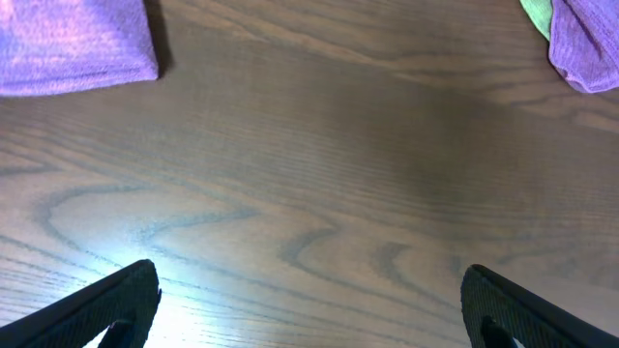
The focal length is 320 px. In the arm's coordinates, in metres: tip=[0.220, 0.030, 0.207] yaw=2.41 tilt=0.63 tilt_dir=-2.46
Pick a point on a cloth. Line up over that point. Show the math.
Cloth: pixel (75, 43)
Where the gripper would land: (281, 250)
Gap right in the image ~ -0.193 m
Gap up in the image ~ 0.182 m
Image right, in the arm's axes = (cos(yaw), sin(yaw)) = (cos(2.41), sin(2.41)) = (-0.744, 0.668)
Image up, in the arm's axes = (-sin(yaw), cos(yaw)) = (-0.668, -0.744)
Move = gap right * image right + gap up * image up = -0.193 * (-0.744, 0.668) + 0.182 * (-0.668, -0.744) = (0.022, -0.264) m
Target = tip + move = (0.220, 0.030) + (0.022, -0.264) = (0.242, -0.234) m
Distance to move = sqrt(0.022**2 + (-0.264)**2) = 0.265 m
Already lined up (within 0.02 m)? 0.265 >= 0.02, so no
